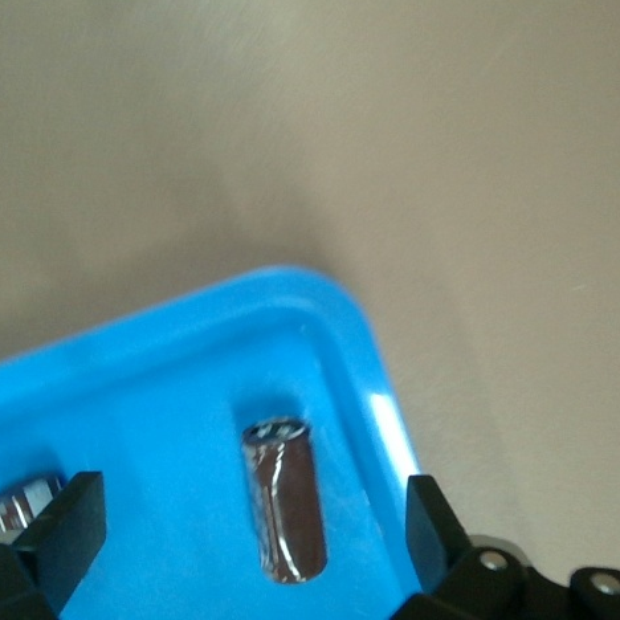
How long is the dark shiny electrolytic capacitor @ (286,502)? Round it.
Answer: around 7 cm
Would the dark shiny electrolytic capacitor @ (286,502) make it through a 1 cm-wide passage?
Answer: no
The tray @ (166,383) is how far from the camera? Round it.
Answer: around 23 cm
